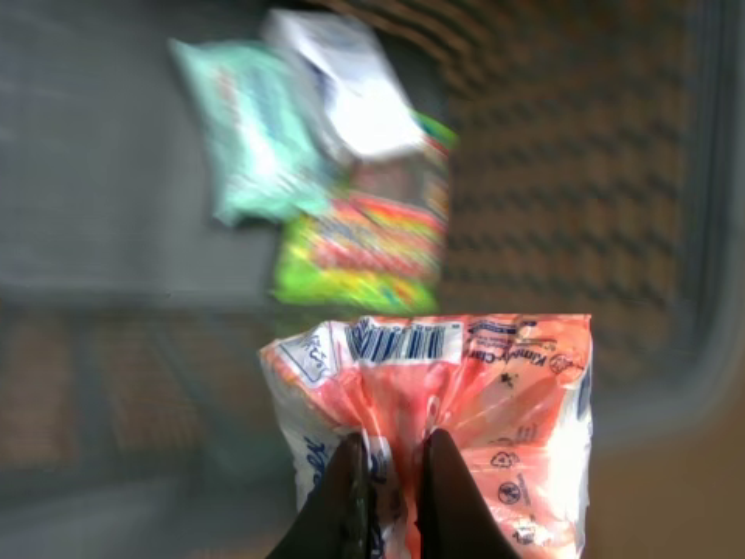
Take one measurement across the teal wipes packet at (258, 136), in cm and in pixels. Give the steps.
Physical size ≈ 12.7 cm
Edge pixels: (234, 42), (281, 219)
Size in the image = √((281 − 234)² + (219 − 42)²) = 183 px
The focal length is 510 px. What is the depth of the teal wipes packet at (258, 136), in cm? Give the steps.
Distance from the camera = focal length × physical size / size in the image = 510 × 12.7 / 183 = 35.4 cm
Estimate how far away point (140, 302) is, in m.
0.333
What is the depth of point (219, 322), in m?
0.360
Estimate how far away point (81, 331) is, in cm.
31.5
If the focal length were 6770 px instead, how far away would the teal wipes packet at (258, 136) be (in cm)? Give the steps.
Distance from the camera = focal length × physical size / size in the image = 6770 × 12.7 / 183 = 469.8 cm
